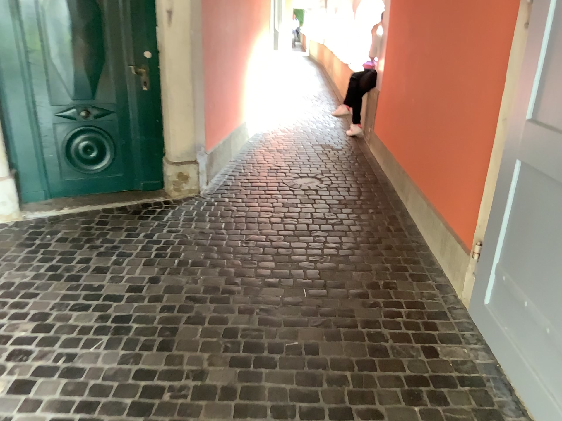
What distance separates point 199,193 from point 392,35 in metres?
2.26

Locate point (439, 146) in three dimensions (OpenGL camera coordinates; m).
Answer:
(1.01, 0.40, -2.90)

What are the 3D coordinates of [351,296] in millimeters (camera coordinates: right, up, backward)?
(399, -454, -2477)

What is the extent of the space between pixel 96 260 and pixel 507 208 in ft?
7.30

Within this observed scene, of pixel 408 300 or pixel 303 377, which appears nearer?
pixel 303 377

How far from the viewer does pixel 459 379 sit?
1.94m

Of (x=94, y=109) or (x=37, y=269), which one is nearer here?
(x=37, y=269)

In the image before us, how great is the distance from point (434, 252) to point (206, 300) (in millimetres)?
1432

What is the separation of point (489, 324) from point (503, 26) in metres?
1.34

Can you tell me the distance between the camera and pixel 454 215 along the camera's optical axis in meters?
2.62

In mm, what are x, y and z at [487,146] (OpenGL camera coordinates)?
(1008, 305, -2225)

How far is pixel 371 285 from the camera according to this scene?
2574mm

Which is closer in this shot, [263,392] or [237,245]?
[263,392]

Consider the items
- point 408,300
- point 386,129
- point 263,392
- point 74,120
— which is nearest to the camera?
point 263,392

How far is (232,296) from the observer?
8.06 feet

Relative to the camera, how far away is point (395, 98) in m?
4.05

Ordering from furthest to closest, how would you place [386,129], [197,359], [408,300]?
[386,129]
[408,300]
[197,359]

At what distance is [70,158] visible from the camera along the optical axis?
11.6 ft

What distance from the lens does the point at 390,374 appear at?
1.96 metres

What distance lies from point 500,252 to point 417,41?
6.60ft

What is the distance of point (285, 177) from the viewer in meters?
4.10

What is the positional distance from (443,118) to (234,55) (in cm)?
263

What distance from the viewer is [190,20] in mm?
3352
